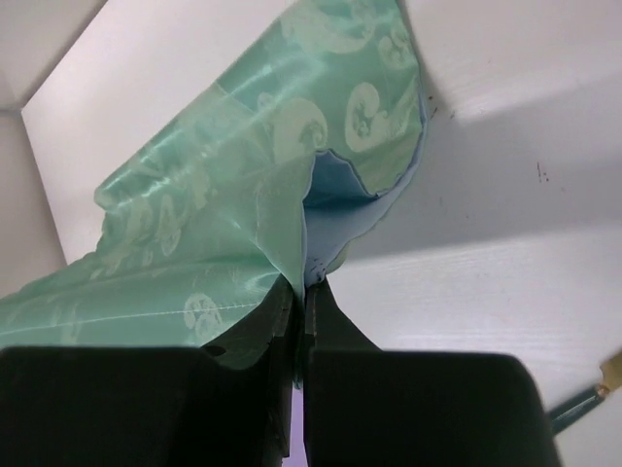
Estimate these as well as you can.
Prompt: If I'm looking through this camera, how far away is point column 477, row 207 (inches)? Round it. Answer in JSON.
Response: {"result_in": 11}

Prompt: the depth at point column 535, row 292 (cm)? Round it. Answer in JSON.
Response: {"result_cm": 27}

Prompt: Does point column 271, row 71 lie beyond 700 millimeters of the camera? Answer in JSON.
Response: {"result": false}

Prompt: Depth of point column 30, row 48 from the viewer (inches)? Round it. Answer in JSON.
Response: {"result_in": 23}

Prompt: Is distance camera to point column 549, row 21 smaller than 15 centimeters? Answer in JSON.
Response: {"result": false}

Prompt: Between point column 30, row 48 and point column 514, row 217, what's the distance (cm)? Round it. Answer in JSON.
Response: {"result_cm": 71}

